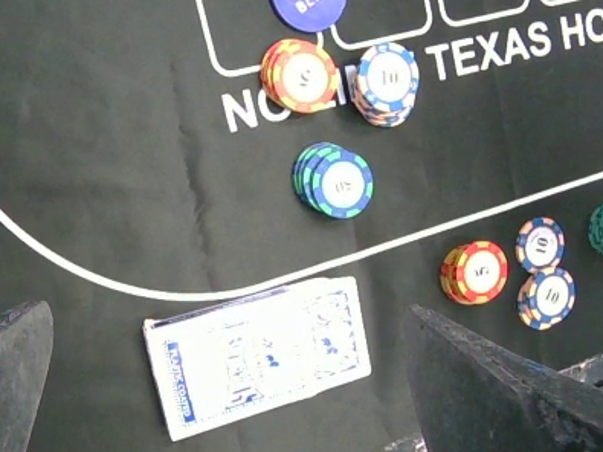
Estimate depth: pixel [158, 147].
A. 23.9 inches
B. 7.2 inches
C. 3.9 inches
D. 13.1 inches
D.
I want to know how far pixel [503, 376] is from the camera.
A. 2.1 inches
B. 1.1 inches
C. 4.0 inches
C.
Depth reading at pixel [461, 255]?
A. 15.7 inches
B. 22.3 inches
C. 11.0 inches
A.
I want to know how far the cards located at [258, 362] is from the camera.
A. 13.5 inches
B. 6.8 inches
A.
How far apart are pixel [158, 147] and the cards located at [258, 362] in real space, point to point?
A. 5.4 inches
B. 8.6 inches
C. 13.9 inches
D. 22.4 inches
A.
